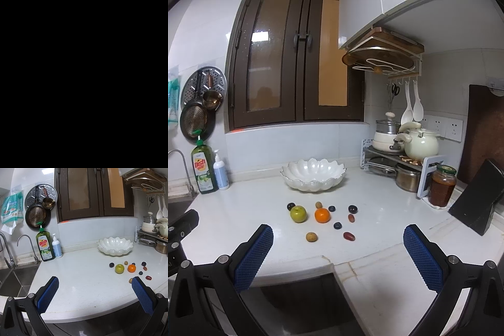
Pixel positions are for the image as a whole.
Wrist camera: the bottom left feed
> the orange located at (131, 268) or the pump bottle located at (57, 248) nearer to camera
the orange
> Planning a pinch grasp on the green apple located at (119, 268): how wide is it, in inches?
around 1.9in
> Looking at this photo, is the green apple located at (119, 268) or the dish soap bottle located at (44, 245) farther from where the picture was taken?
the dish soap bottle
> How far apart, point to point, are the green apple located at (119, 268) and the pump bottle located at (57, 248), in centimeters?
around 46.0cm
